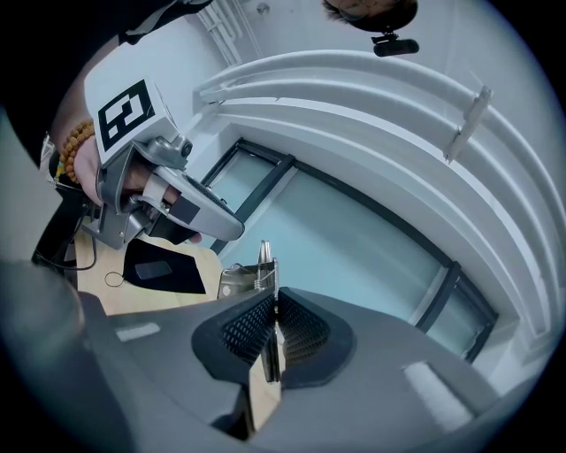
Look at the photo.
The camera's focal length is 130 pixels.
<question>Relative to the camera, is pixel x=252, y=119 nearer than pixel x=233, y=163?</question>
<answer>Yes.</answer>
<question>How far is pixel x=233, y=163 to pixel x=347, y=182? A rough figure will do. Reply in plain English.</question>
<answer>Just about 1368 millimeters.</answer>
<question>distance camera pixel x=347, y=182
A rough figure will do. Reply in plain English.</question>
<answer>Somewhere near 942 millimeters.</answer>
<question>Work out how far pixel x=320, y=142 is from the camera's viewpoint. A rough figure will do. Reply in plain English.</question>
<answer>Close to 817 millimeters.</answer>
<question>Is pixel x=182, y=253 or is pixel x=334, y=210 the farther one from the camera? Reply in plain English.</question>
<answer>Pixel x=334, y=210 is farther.</answer>
